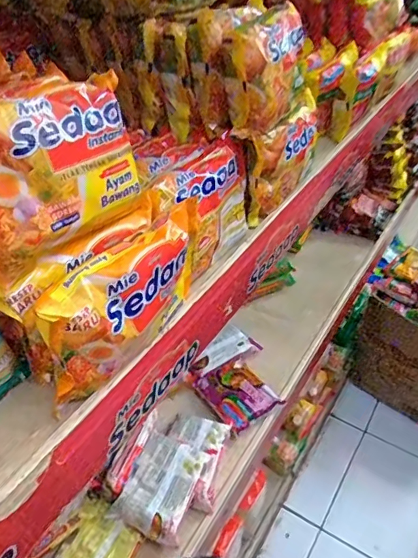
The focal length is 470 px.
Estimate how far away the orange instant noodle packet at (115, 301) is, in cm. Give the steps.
Opposite edges: (193, 200), (56, 403)
Physical size ~ 17.8 cm
Size in pixels = sqrt((193 - 56)**2 + (403 - 200)**2) = 245 px
Distance from the camera = focal length * physical size / size in pixels = 470 * 17.8 / 245 = 34.1 cm
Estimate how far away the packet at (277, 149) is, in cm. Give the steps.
Opposite edges: (307, 87), (250, 227)
Physical size ~ 16.5 cm
Size in pixels = sqrt((307 - 250)**2 + (227 - 87)**2) = 151 px
Distance from the camera = focal length * physical size / size in pixels = 470 * 16.5 / 151 = 51.4 cm
